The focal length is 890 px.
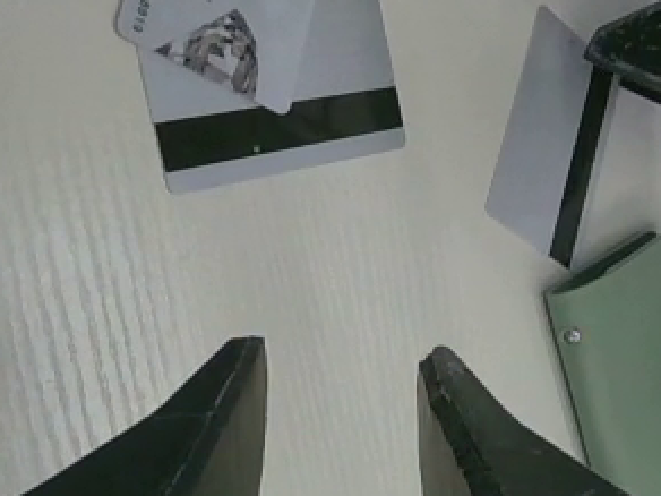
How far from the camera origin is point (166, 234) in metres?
0.22

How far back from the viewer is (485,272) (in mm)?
296

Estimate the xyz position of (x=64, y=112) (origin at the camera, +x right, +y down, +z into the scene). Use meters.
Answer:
(-0.063, -0.032, 0.208)

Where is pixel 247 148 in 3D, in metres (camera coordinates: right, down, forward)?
(-0.022, -0.027, 0.239)

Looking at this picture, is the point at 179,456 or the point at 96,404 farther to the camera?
the point at 96,404

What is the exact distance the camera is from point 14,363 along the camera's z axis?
19.8cm

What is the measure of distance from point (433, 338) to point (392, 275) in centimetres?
2.6

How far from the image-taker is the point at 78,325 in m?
0.21

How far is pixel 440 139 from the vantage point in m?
0.29

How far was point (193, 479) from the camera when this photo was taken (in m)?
0.09

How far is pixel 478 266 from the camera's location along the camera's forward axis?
29.4 cm

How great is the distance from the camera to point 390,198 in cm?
27.1

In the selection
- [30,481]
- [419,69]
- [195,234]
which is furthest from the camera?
[419,69]

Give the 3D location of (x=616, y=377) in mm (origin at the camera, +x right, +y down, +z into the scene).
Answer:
(104, 47, 321)

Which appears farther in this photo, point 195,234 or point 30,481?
point 195,234

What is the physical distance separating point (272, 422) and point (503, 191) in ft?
0.39

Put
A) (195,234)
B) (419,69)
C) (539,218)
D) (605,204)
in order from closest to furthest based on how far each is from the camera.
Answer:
(195,234) → (419,69) → (539,218) → (605,204)

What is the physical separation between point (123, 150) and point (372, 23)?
0.308 feet

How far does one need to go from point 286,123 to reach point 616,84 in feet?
0.53

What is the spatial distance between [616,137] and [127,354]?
219mm

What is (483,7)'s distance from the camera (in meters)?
0.30

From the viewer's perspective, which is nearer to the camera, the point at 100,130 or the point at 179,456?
the point at 179,456
